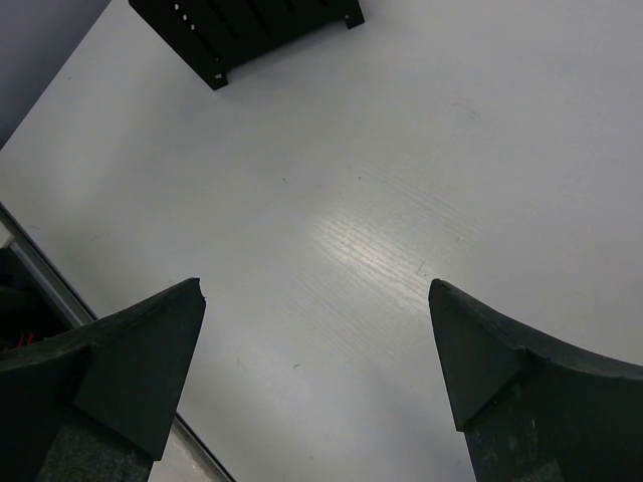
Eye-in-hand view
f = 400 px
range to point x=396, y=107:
377 millimeters
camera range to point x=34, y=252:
486 millimeters
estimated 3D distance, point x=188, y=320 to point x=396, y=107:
308 millimeters
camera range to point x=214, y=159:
433 millimeters
